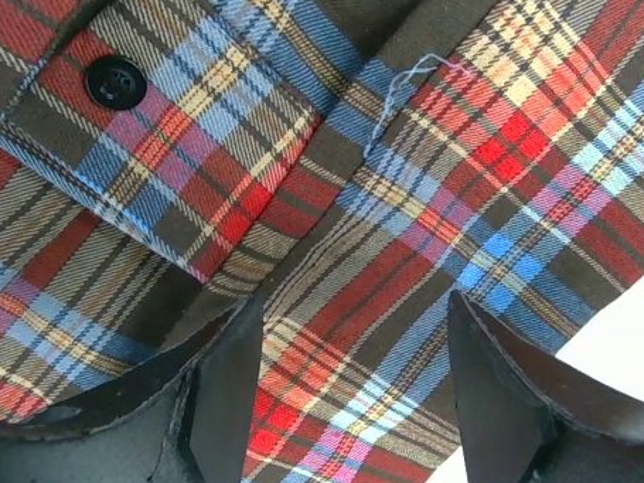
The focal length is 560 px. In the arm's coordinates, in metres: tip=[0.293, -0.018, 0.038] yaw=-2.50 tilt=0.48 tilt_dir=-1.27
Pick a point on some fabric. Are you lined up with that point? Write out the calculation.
Fabric: pixel (464, 153)
Spot straight below the gripper: (341, 273)
Gap right in the image ≈ 0.036 m
Gap up in the image ≈ 0.035 m
Image right, in the arm's axes = (cos(yaw), sin(yaw)) = (cos(-2.50), sin(-2.50)) = (-0.801, -0.598)
Image up, in the arm's axes = (-sin(yaw), cos(yaw)) = (0.598, -0.801)
Move = gap right · image right + gap up · image up = 0.036 · (-0.801, -0.598) + 0.035 · (0.598, -0.801) = (-0.008, -0.050) m
Goal = tip + move = (0.293, -0.018) + (-0.008, -0.050) = (0.285, -0.068) m
Length of the move = √((-0.008)² + (-0.050)²) = 0.051 m
Lined up (within 0.02 m)? 0.051 ≥ 0.02, so no
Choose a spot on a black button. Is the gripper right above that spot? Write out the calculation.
Black button: pixel (115, 80)
Spot straight below the gripper: (341, 273)
Gap right in the image ≈ -0.052 m
Gap up in the image ≈ 0.060 m
Image right, in the arm's axes = (cos(yaw), sin(yaw)) = (cos(-2.50), sin(-2.50)) = (-0.801, -0.598)
Image up, in the arm's axes = (-sin(yaw), cos(yaw)) = (0.598, -0.801)
Move = gap right · image right + gap up · image up = -0.052 · (-0.801, -0.598) + 0.060 · (0.598, -0.801) = (0.078, -0.017) m
Goal = tip + move = (0.293, -0.018) + (0.078, -0.017) = (0.371, -0.035) m
Length of the move = √(0.078² + (-0.017)²) = 0.080 m
Lined up (within 0.02 m)? 0.080 ≥ 0.02, so no
